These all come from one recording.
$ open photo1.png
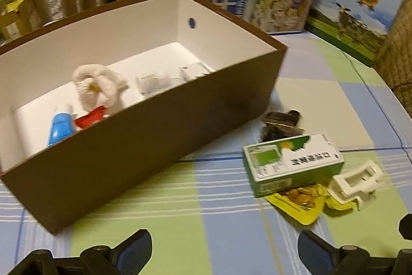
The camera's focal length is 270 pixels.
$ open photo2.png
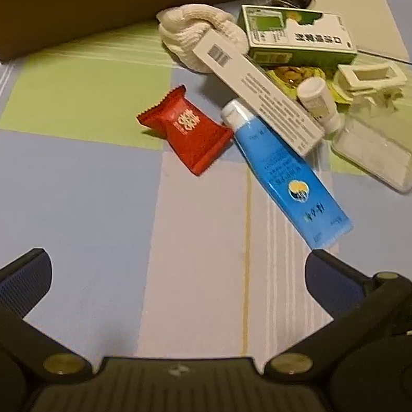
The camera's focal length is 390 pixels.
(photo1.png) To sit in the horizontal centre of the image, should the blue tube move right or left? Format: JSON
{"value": "right"}

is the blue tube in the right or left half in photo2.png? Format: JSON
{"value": "right"}

